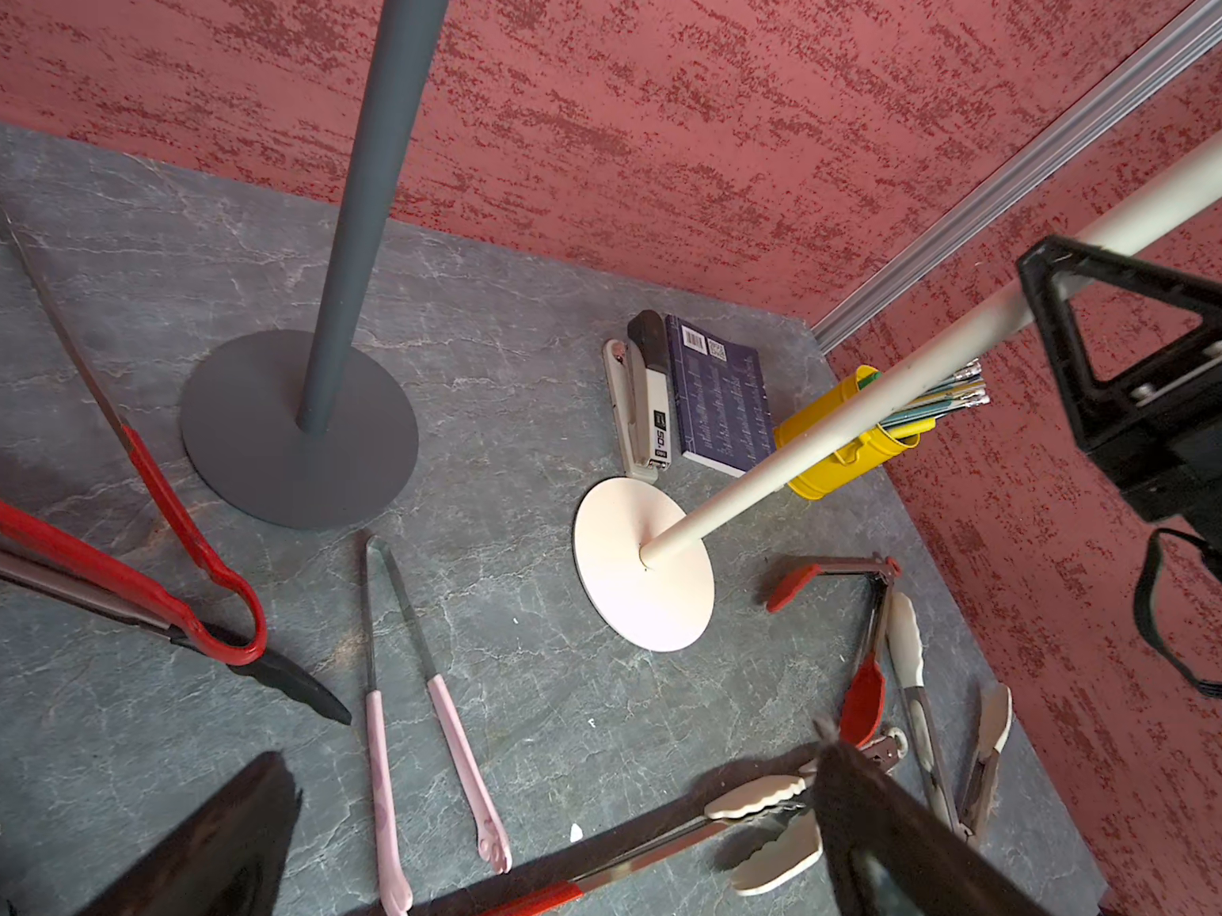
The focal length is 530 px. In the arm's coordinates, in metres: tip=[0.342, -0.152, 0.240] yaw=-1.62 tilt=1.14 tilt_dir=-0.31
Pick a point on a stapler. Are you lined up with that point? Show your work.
Stapler: at (642, 401)
Going straight down, the gripper lands at: (330, 832)
Gap right in the picture ≈ 0.190 m
Gap up in the picture ≈ 0.305 m
Picture right, in the arm's axes = (cos(yaw), sin(yaw)) = (cos(-1.62), sin(-1.62)) = (-0.049, -0.999)
Picture up, in the arm's axes = (-sin(yaw), cos(yaw)) = (0.999, -0.049)
Move = gap right · picture right + gap up · picture up = 0.190 · (-0.049, -0.999) + 0.305 · (0.999, -0.049) = (0.295, -0.205) m
New position = tip + move = (0.342, -0.152) + (0.295, -0.205) = (0.637, -0.357) m
Length of the move = √(0.295² + (-0.205)²) = 0.359 m
Lined up (within 0.02 m)? 0.359 ≥ 0.02, so no
